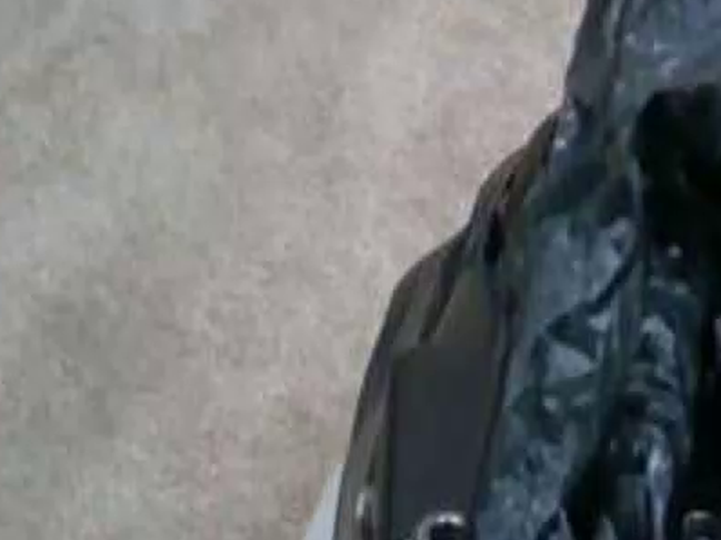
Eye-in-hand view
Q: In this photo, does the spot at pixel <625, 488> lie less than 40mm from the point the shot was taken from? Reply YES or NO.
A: NO
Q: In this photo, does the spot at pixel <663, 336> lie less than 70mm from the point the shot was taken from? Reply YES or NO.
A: NO
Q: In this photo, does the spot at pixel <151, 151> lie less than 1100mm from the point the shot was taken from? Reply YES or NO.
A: YES
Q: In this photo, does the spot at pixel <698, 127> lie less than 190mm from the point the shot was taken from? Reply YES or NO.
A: YES
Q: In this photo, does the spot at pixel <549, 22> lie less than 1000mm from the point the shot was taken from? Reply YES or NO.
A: YES
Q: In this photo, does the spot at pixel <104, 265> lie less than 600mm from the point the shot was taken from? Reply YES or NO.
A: YES
